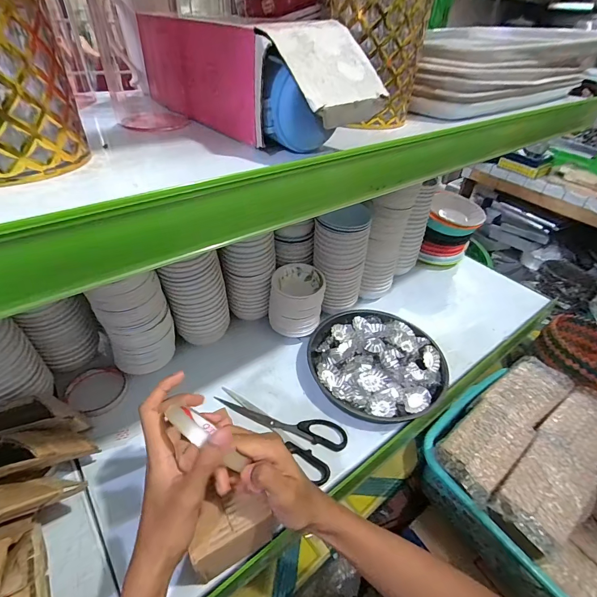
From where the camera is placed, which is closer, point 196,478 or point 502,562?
point 196,478

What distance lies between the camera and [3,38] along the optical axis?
177 mm

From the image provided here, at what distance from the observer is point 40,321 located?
0.446 meters

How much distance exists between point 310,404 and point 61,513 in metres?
0.323

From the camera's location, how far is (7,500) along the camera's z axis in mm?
299

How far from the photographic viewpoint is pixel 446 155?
37.7 centimetres

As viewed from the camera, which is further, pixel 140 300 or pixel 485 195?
pixel 485 195

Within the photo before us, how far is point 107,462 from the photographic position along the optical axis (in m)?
0.431

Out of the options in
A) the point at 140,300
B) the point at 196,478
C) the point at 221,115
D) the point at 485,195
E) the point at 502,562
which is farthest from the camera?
the point at 485,195

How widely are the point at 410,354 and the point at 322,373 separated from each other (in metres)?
0.143

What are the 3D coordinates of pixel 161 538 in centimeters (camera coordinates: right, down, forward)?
(-10.5, 18.3, 25.9)

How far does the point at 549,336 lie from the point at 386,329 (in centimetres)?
36.1

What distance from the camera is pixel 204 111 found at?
0.319m

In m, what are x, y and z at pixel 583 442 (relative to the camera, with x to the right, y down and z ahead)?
(0.435, 0.221, 0.526)

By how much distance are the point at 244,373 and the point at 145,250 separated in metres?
0.381

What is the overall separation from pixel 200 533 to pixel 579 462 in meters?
0.532

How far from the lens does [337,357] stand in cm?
53.4

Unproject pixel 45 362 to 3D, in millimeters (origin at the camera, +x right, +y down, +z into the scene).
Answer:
(-346, 88, 471)

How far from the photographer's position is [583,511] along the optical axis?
44.9cm

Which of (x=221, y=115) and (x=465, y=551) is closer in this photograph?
(x=221, y=115)

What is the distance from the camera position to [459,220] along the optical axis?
75.3cm

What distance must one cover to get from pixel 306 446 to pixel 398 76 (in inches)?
17.02

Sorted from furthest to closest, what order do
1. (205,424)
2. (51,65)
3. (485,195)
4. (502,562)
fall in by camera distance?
(485,195) > (502,562) > (205,424) > (51,65)
